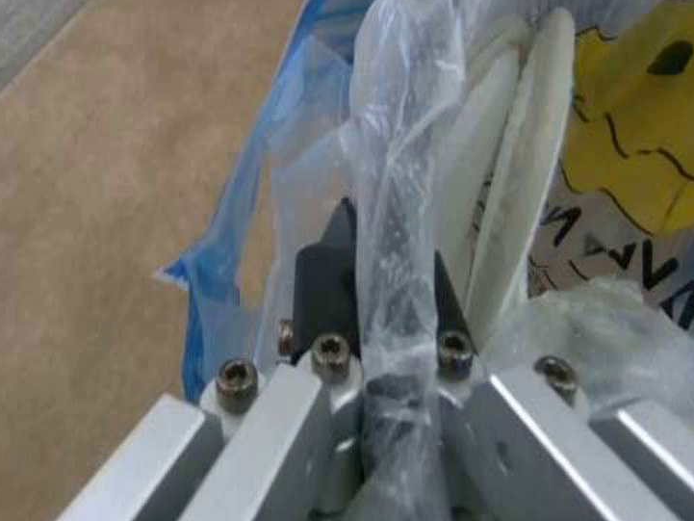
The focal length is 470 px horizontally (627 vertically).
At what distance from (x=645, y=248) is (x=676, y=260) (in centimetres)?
1.2

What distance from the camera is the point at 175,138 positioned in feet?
2.32

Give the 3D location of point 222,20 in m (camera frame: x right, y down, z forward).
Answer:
(-0.247, -0.358, 0.915)

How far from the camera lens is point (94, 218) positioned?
595 millimetres

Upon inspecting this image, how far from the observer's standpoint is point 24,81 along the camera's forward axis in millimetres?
712

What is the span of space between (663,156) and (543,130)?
9.3 cm

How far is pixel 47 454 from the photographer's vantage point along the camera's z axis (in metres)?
0.43

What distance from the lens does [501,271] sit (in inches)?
5.83

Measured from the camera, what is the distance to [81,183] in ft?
2.04

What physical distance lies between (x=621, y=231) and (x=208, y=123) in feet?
2.09

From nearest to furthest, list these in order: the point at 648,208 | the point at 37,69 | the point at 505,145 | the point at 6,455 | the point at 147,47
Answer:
the point at 505,145, the point at 648,208, the point at 6,455, the point at 37,69, the point at 147,47

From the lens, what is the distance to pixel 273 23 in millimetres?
945

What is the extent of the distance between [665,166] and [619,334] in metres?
0.07

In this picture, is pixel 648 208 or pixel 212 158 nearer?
pixel 648 208

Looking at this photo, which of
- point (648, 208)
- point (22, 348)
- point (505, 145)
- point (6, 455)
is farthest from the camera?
point (22, 348)

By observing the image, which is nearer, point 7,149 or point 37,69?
point 7,149

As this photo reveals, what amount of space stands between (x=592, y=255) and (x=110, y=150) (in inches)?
25.19

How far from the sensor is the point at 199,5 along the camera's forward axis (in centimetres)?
93.3

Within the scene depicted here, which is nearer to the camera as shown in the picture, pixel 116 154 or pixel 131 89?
pixel 116 154

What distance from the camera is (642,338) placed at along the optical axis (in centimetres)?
16.4

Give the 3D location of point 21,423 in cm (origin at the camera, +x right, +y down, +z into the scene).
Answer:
(-31.6, 11.9, 44.4)

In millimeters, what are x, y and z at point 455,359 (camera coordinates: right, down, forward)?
(22, 15, 98)
